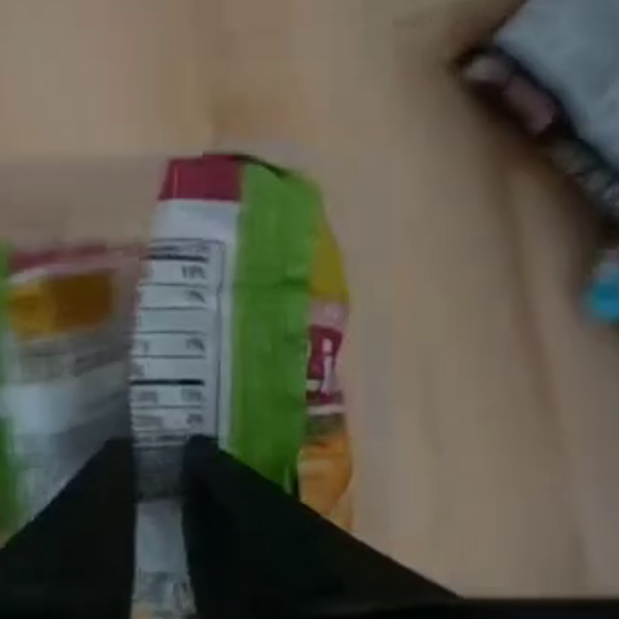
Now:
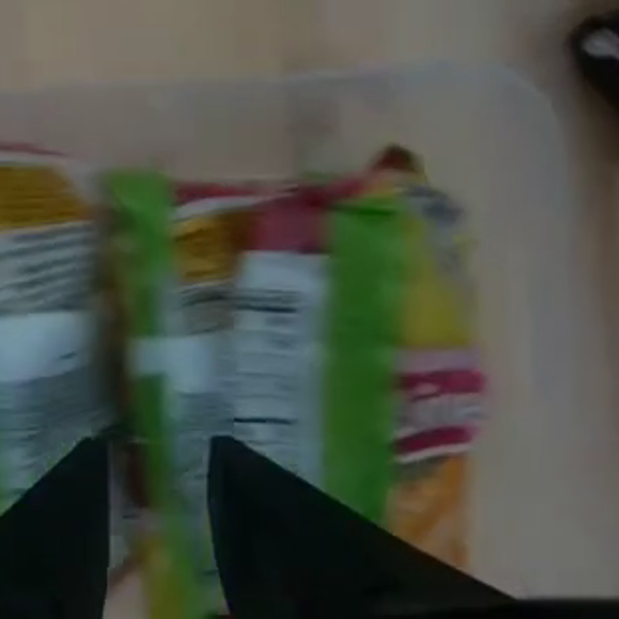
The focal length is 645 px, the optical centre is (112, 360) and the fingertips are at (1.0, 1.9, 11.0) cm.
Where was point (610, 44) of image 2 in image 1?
[485, 70]
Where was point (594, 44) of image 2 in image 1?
[473, 70]
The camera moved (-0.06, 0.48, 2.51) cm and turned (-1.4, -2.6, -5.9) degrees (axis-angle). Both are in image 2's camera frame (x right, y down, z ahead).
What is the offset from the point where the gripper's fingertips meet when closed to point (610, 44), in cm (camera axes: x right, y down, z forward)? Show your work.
Match in image 1: (485, 70)
Lens distortion: small
With the camera's turn undone = (485, 70) rotated by (1.4, 2.6, 5.9) degrees = (560, 85)
Shift in x = 560 - 610 = -50 px
Pixels from centre = 560 - 112 = 448 px
Depth = (focal length * move right - pixels from centre * move ahead) / shift = (645 * (-0.06) - 448 * 2.51) / (-50) = (-38.7 - 1124.48) / (-50) = -1163.18 / (-50) = 23.3 cm
Right of the camera: about 18.3 cm
Down from the camera: about -11.5 cm
Offset = (right, down, depth) - fingertips = (18.3, -11.5, 23.3) - (1.0, 1.9, 11.0) = (17.3, -13.4, 12.3) cm
If I closed now, would that point be between the fingertips? no
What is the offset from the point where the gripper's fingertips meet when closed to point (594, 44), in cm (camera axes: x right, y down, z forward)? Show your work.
Match in image 1: (473, 70)
Lens distortion: small
With the camera's turn undone = (473, 70) rotated by (1.4, 2.6, 5.9) degrees = (547, 84)
Shift in x = 547 - 594 = -47 px
Pixels from centre = 547 - 112 = 435 px
Depth = (focal length * move right - pixels from centre * move ahead) / shift = (645 * (-0.06) - 435 * 2.51) / (-47) = (-38.7 - 1091.85) / (-47) = -1130.55 / (-47) = 24.1 cm
Right of the camera: about 18.3 cm
Down from the camera: about -11.9 cm
Offset = (right, down, depth) - fingertips = (18.3, -11.9, 24.1) - (1.0, 1.9, 11.0) = (17.3, -13.8, 13.1) cm
If I closed now, would that point be between the fingertips? no
